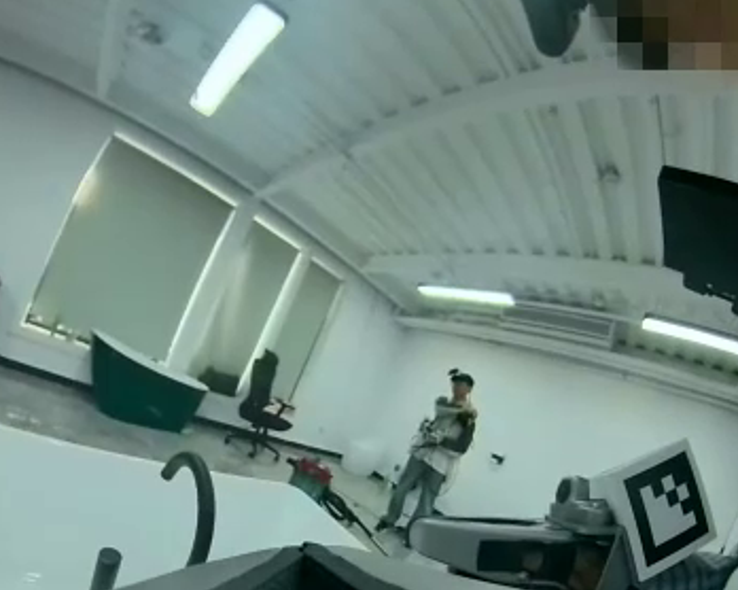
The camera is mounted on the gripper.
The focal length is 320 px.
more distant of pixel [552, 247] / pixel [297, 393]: pixel [297, 393]
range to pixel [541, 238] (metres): 2.9
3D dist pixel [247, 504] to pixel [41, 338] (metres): 3.0
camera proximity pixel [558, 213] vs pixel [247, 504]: pixel [247, 504]
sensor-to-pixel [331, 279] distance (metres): 4.7
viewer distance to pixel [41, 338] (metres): 2.1
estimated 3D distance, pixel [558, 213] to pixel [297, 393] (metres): 3.7
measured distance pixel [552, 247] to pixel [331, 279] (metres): 2.9
